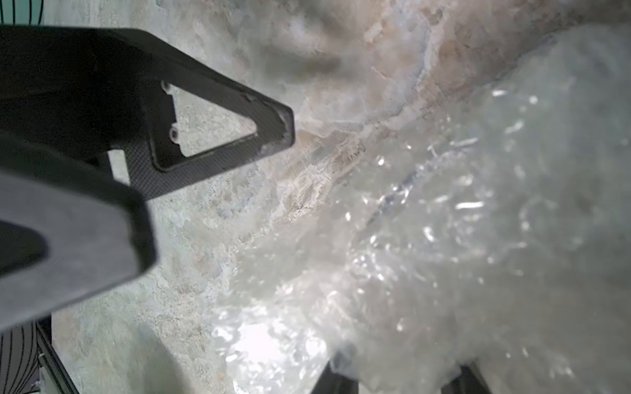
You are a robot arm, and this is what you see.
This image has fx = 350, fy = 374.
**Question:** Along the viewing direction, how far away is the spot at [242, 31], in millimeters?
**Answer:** It's roughly 209 millimeters from the lens.

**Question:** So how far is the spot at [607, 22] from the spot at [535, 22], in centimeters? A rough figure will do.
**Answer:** They're about 2 centimeters apart.

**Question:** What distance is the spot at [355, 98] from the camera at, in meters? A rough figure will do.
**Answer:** Its depth is about 0.16 meters.

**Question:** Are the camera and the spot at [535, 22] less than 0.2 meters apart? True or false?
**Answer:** True

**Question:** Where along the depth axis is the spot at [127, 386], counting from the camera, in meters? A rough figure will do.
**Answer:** The camera is 0.41 meters from the spot at [127, 386].

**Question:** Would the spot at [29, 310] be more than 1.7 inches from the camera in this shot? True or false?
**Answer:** True

